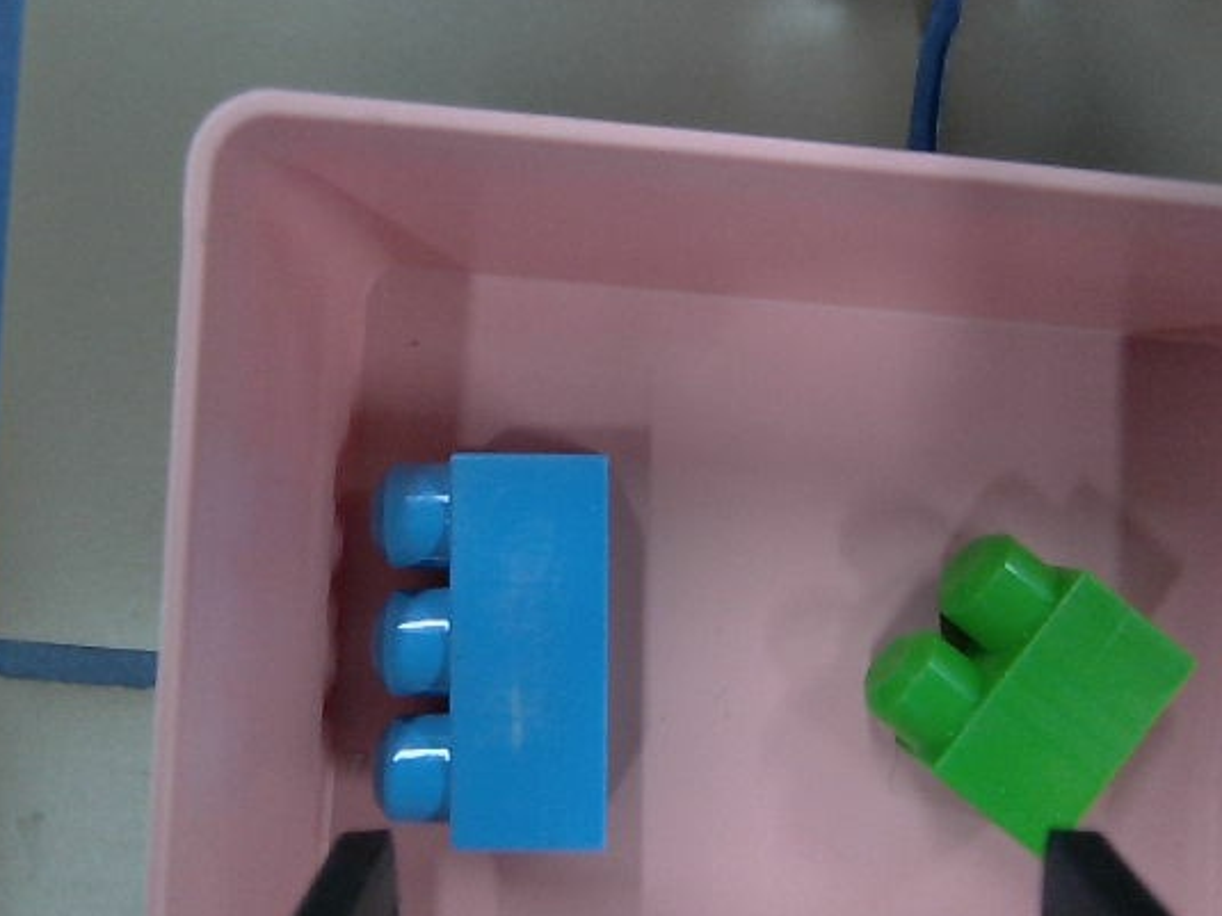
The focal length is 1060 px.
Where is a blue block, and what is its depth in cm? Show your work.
Pixel: (510, 638)
Edges: (493, 455), (493, 848)
Apparent size = 848 - 455 = 393 px
True size: about 9.6 cm
Depth = focal length * true size / apparent size = 1060 * 9.6 / 393 = 25.9 cm
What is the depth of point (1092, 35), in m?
0.300
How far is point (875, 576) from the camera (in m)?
0.297
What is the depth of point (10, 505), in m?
0.285
